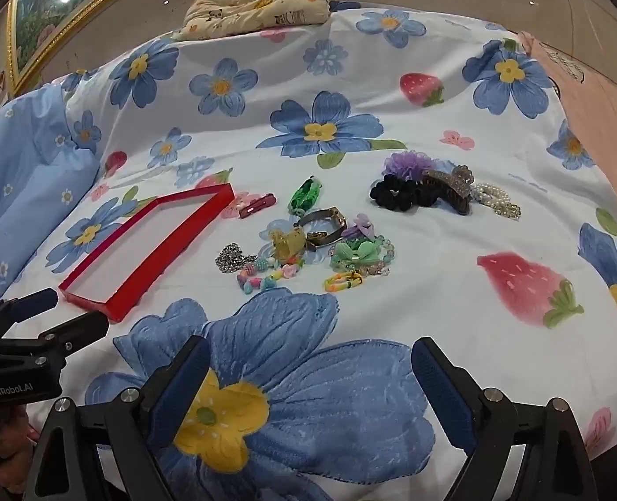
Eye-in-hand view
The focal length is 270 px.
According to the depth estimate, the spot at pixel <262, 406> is 6.1 inches from the camera.
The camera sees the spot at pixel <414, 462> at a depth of 4.4 inches.
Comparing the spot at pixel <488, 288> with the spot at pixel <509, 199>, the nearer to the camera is the spot at pixel <488, 288>.
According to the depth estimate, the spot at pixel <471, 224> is 10.9 inches from the camera.
